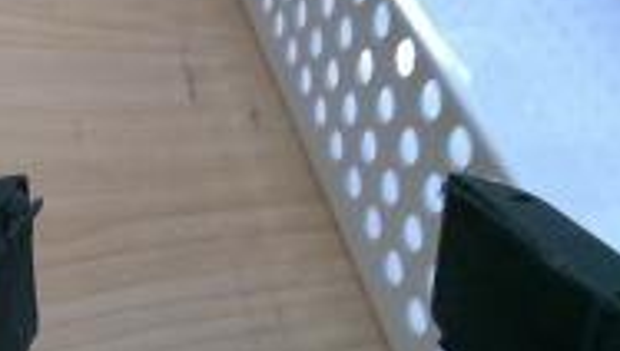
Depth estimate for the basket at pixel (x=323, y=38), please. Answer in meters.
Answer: About 0.22 m.
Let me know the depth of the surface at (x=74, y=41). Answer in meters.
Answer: 0.26 m or so.
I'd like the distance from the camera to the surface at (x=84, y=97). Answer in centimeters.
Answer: The surface at (x=84, y=97) sits about 24 cm away.
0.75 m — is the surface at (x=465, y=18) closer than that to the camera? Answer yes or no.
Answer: yes
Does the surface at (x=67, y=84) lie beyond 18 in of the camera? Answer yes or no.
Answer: no
